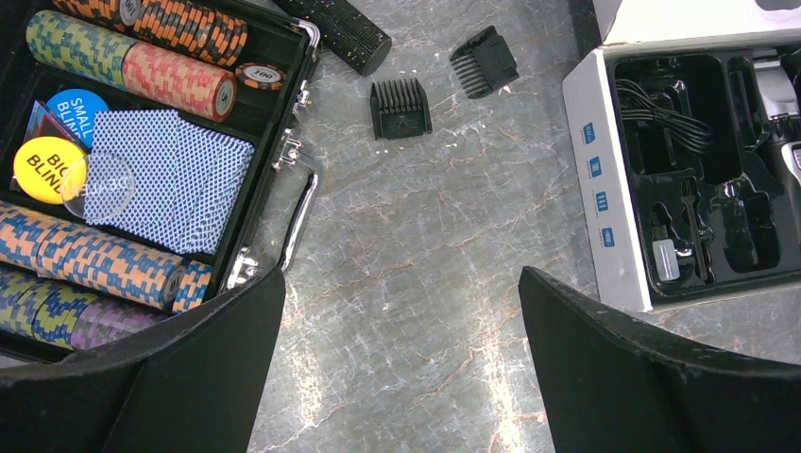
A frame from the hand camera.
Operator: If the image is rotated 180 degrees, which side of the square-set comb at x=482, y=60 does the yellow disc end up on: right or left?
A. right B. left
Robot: A
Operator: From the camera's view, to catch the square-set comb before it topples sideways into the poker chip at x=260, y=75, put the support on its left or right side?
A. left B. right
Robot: A
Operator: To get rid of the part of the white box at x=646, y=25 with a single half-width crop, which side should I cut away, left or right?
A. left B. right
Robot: B
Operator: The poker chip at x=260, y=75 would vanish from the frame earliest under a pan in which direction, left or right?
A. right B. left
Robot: A
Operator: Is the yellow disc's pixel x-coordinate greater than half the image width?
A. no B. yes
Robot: A
